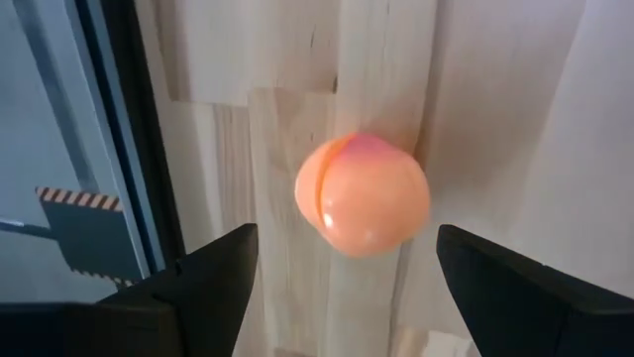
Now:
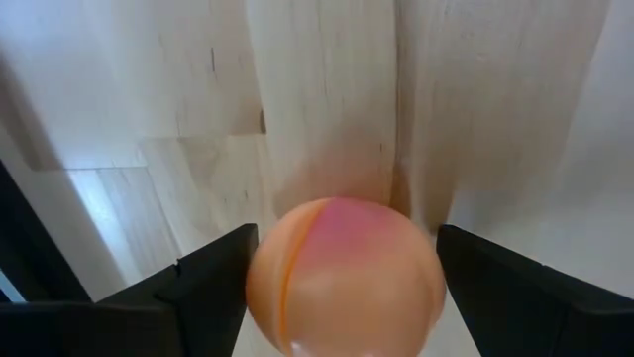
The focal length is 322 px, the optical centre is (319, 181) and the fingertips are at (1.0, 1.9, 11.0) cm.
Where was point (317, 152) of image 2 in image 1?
[368, 112]
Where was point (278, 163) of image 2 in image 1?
[342, 117]
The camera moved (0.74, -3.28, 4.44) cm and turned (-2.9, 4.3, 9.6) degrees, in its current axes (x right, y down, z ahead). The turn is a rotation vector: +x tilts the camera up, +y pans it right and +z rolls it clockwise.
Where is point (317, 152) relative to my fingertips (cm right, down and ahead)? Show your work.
Match in image 1: (368, 112)
Lens distortion: small
Without the rotation = (368, 112) rotated by (2.9, -4.3, -9.6) degrees = (330, 90)
Disparity in y = 90 - 152 = -62 px
Pixels from centre = 90 - 181 = -91 px
Depth = (focal length · move down - pixels from centre · move ahead) / disparity = (322 · (-3.28) - (-91) · 4.44) / (-62) = (-1056.16 - (-404.04)) / (-62) = -652.12 / (-62) = 10.5 cm
Right of the camera = (x - centre x) · depth / focal length = (317 - 319) · 10.5 / 322 = -0.1 cm
Down from the camera = (y - centre y) · depth / focal length = (152 - 181) · 10.5 / 322 = -0.9 cm
Offset = (right, down, depth) - fingertips = (-0.1, -0.9, 10.5) - (1.0, 1.9, 11.0) = (-1.1, -2.8, -0.5) cm
Is that point where the fingertips would close? no
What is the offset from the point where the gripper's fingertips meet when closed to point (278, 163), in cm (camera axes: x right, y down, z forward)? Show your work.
Match in image 1: (342, 117)
Lens distortion: small
Without the rotation = (342, 117) rotated by (2.9, -4.3, -9.6) degrees = (306, 99)
Disparity in y = 99 - 163 = -64 px
Pixels from centre = 99 - 181 = -82 px
Depth = (focal length · move down - pixels from centre · move ahead) / disparity = (322 · (-3.28) - (-82) · 4.44) / (-64) = (-1056.16 - (-364.08)) / (-64) = -692.08 / (-64) = 10.8 cm
Right of the camera = (x - centre x) · depth / focal length = (278 - 319) · 10.8 / 322 = -1.4 cm
Down from the camera = (y - centre y) · depth / focal length = (163 - 181) · 10.8 / 322 = -0.6 cm
Offset = (right, down, depth) - fingertips = (-1.4, -0.6, 10.8) - (1.0, 1.9, 11.0) = (-2.4, -2.5, -0.2) cm
Is that point where the fingertips would close? no
